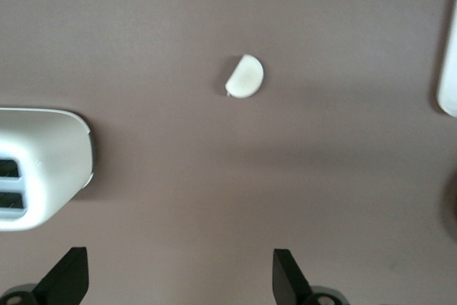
the cream toaster @ (10, 165) side relative to gripper (left/right): left
the cream toaster @ (10, 165) observed depth: 0.389m
up/down move to align with the cream toaster @ (10, 165) (tool frame): up 0.021m
